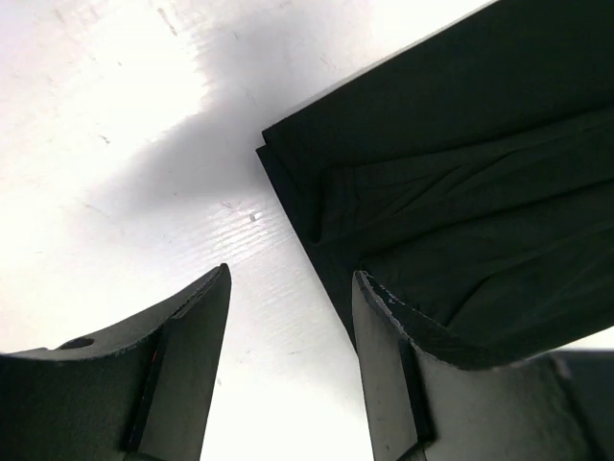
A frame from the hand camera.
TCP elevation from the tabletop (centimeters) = 7
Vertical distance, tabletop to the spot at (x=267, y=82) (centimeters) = 0
